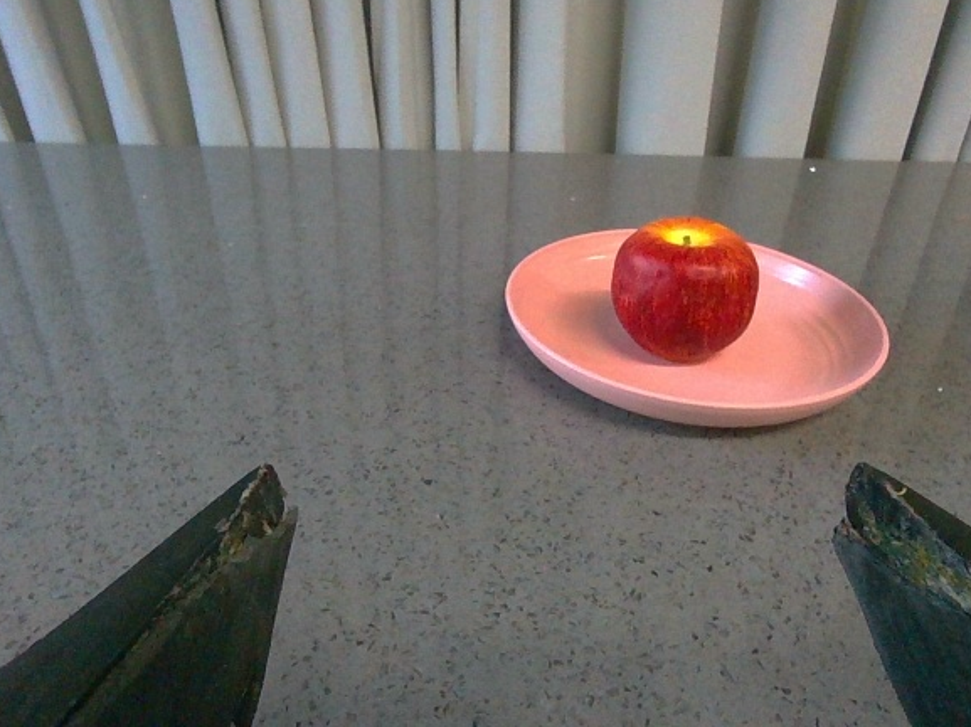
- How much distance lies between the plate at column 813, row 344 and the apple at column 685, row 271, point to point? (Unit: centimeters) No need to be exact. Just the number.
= 10
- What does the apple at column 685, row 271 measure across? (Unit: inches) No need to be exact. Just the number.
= 3
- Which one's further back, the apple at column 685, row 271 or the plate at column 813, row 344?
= plate
